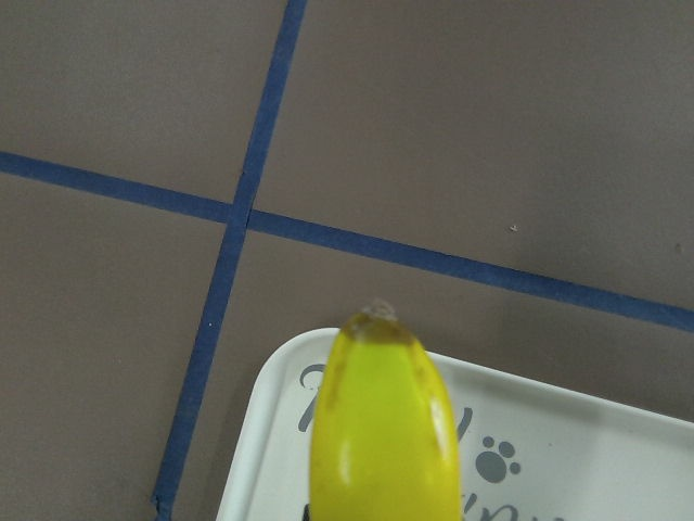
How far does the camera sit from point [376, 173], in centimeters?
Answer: approx. 24.2 cm
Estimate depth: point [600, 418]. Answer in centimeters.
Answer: approx. 22.4 cm
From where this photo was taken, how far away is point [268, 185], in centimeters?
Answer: approx. 24.1 cm
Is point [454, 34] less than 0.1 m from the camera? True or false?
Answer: false
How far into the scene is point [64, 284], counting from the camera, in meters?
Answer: approx. 0.234 m
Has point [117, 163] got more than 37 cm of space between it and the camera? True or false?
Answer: false
